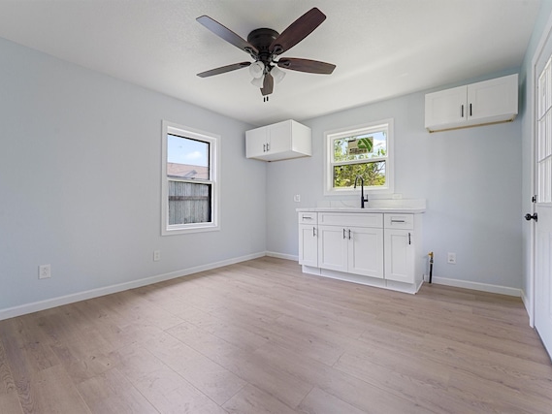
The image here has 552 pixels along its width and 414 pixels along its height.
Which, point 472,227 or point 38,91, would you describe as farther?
point 472,227

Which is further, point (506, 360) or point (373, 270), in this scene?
point (373, 270)

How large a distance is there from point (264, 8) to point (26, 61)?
89.2 inches

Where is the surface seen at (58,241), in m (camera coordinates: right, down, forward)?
(-2.16, 0.35, 2.49)

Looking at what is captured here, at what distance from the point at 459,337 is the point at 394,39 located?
2486 millimetres

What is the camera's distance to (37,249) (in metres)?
2.36

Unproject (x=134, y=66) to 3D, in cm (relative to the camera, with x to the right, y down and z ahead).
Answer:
(-150, -149, 267)

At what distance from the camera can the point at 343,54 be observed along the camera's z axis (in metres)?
2.51

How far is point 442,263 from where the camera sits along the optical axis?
10.4ft

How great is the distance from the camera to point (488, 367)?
61.2 inches

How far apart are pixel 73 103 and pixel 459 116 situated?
4117 millimetres

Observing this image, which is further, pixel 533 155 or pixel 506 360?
pixel 533 155

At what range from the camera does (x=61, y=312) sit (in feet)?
7.64

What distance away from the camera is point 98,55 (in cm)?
247

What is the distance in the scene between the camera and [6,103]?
2.21 m

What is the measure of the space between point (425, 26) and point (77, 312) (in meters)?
3.94

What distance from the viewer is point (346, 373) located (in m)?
1.50

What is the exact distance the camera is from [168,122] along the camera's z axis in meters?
3.40

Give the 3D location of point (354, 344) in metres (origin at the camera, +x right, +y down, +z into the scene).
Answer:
(0.55, 0.97, 1.82)

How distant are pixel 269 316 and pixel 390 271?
5.01ft

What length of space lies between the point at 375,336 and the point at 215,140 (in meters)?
3.40

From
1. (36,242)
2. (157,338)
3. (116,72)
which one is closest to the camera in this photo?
(157,338)

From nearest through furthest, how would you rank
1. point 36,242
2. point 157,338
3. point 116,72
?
point 157,338
point 36,242
point 116,72
